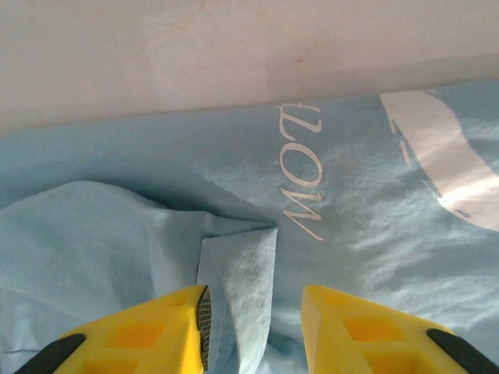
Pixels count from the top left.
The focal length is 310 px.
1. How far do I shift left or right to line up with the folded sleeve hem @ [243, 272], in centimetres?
Left: 0.4 cm.
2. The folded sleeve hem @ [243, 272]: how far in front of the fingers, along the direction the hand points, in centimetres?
Approx. 1.9 cm.
